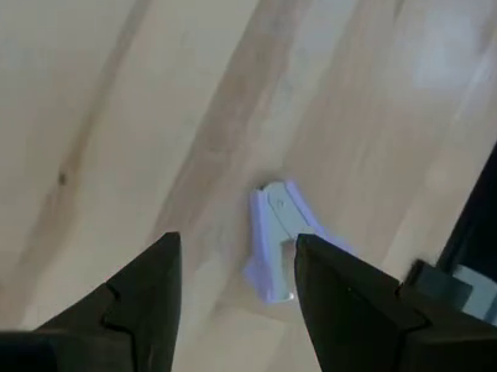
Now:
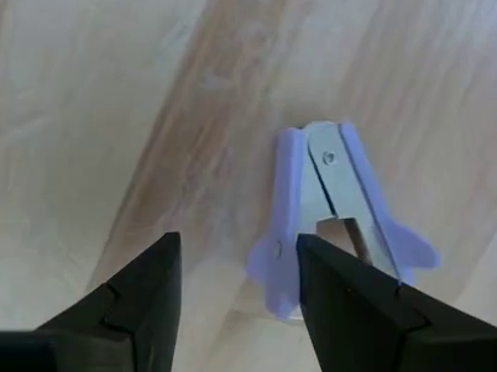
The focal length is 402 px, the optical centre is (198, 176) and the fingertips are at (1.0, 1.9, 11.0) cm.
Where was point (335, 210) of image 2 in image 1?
[290, 234]
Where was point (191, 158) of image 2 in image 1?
[195, 202]
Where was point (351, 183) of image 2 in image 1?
[297, 217]
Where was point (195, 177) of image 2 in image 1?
[198, 213]
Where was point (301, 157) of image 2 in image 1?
[262, 202]
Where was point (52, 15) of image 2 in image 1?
[122, 120]
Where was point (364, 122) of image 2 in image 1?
[300, 180]
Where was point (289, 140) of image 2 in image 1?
[255, 192]
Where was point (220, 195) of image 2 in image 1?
[212, 225]
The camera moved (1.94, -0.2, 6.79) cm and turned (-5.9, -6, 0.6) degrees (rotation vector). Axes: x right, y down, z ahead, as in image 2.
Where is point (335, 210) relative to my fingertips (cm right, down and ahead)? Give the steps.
In image 1: (290, 234)
Lens distortion: small
Without the rotation = (290, 234) rotated by (5.9, 6, -0.6) degrees = (335, 192)
Parallax in y = 192 - 210 = -18 px
Pixels from centre = 192 - 176 = 16 px
Depth = (focal length · move down - pixels from centre · move ahead) / parallax = (402 · (-0.2) - 16 · 6.79) / (-18) = (-80.4 - 108.64) / (-18) = -189.04 / (-18) = 10.5 cm
Right of the camera = (x - centre x) · depth / focal length = (335 - 198) · 10.5 / 402 = 3.6 cm
Down from the camera = (y - centre y) · depth / focal length = (210 - 176) · 10.5 / 402 = 0.9 cm
Offset = (right, down, depth) - fingertips = (3.6, 0.9, 10.5) - (1.0, 1.9, 11.0) = (2.6, -1.0, -0.5) cm
Would the fingertips close on that exact spot? maybe
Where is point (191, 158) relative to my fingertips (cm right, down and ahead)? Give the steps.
In image 1: (195, 202)
Lens distortion: small
Without the rotation = (195, 202) rotated by (5.9, 6, -0.6) degrees = (237, 160)
Parallax in x = 237 - 191 = 46 px
Pixels from centre = 237 - 198 = 39 px
Depth = (focal length · move right - pixels from centre · move ahead) / parallax = (402 · 1.94 - 39 · 6.79) / 46 = (779.88 - 264.81) / 46 = 515.07 / 46 = 11.2 cm
Right of the camera = (x - centre x) · depth / focal length = (191 - 198) · 11.2 / 402 = -0.2 cm
Down from the camera = (y - centre y) · depth / focal length = (158 - 176) · 11.2 / 402 = -0.5 cm
Offset = (right, down, depth) - fingertips = (-0.2, -0.5, 11.2) - (1.0, 1.9, 11.0) = (-1.2, -2.4, 0.2) cm
Would the fingertips close on that exact spot? no
